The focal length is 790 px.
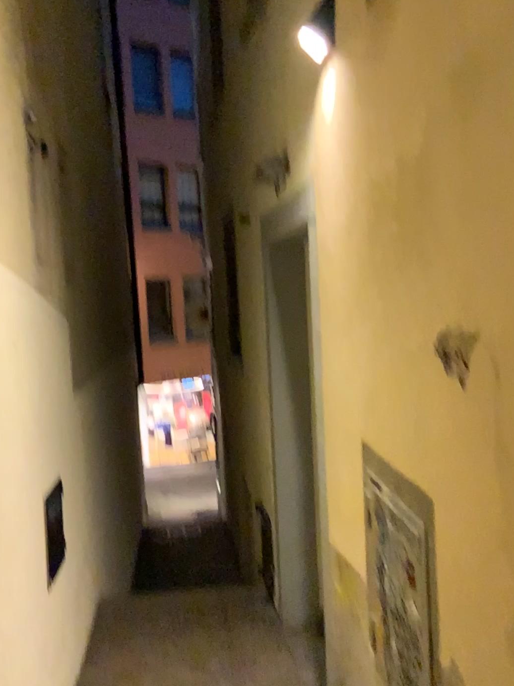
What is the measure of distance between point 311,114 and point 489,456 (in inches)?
104

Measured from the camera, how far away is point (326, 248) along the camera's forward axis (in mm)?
3447

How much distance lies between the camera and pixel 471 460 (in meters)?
1.75

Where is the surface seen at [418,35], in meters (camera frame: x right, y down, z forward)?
(0.41, -0.77, 2.00)

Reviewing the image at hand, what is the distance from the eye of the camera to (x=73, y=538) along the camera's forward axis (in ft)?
15.8

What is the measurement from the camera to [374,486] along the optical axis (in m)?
2.60

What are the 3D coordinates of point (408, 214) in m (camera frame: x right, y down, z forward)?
(0.42, -0.36, 2.20)

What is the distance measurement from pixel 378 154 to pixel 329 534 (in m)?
1.84

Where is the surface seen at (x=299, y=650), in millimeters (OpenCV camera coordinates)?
(255, 1812, 4609)

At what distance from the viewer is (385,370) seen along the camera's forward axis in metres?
2.44

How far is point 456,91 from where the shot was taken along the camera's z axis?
176 centimetres

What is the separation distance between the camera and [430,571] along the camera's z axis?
209cm

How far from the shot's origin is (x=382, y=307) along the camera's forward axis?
8.15ft

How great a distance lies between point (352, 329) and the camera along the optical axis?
9.91ft
